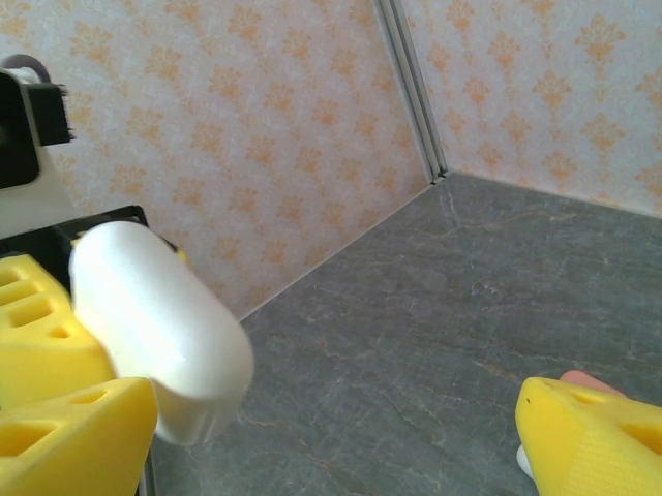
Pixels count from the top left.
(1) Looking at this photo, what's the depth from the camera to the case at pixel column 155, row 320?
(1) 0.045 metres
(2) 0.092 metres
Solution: 2
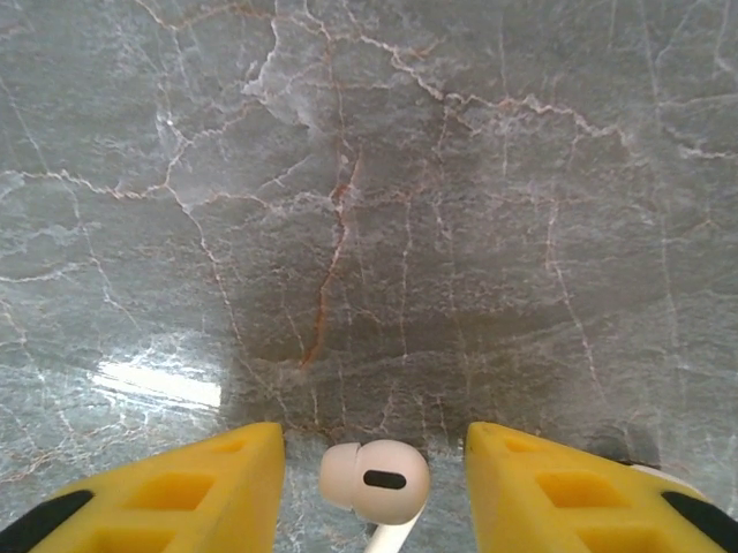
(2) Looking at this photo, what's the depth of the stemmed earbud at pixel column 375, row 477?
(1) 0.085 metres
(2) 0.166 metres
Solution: 1
